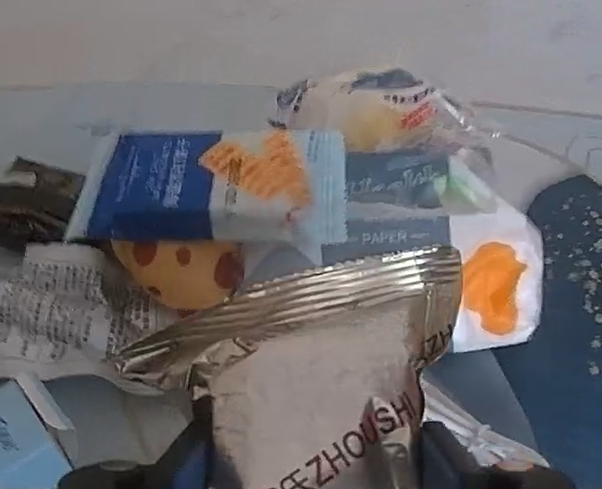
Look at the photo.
1. Could you estimate how much farther the surface at (58, 337) is from the camera than the surface at (407, 411)? Roughly is fine.
108 millimetres
2. Could you estimate how much farther the surface at (141, 99) is from the camera than the surface at (37, 359)? Roughly is fine.
138 millimetres
3. Could you estimate how much farther the surface at (98, 178) is from the camera than the surface at (389, 345)? Roughly is fine.
97 millimetres
4. Between the surface at (37, 359) and the surface at (98, 178), what's the distance? Roughly is fine.
71 millimetres
5. The surface at (291, 244) and the surface at (58, 337): distance? Roughly is fine.
95 millimetres
